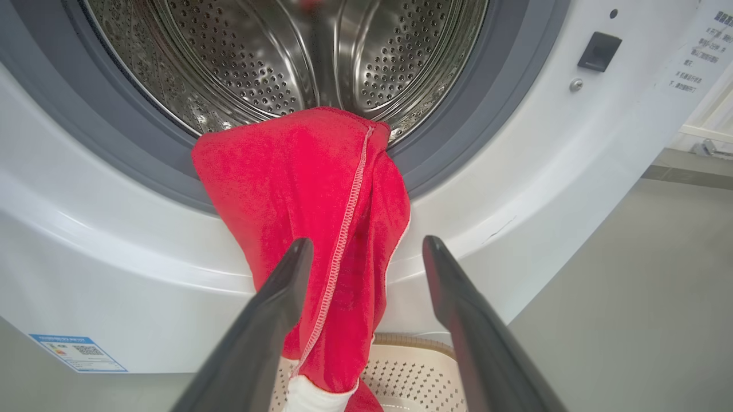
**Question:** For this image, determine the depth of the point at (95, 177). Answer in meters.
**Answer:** 0.213m from the camera.

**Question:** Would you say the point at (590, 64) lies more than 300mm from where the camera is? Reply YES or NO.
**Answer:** NO.

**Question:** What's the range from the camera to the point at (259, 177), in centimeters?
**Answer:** Its depth is about 22.9cm.

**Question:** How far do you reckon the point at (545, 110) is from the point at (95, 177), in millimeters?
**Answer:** Close to 347mm.

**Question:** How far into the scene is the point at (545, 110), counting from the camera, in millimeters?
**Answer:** The camera is 195mm from the point at (545, 110).

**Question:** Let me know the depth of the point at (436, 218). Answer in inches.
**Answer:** Depth: 10.0in.

